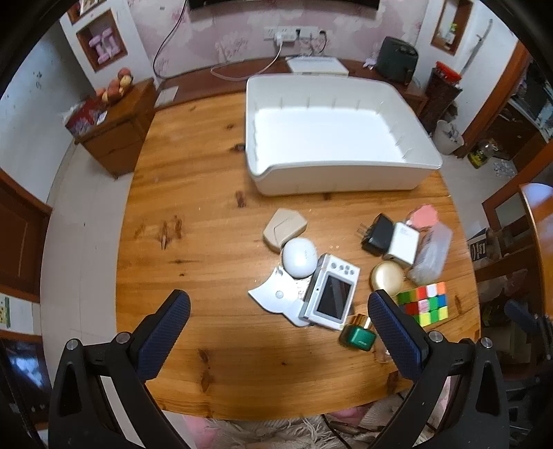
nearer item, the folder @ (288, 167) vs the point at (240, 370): Not in view
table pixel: (194, 221)
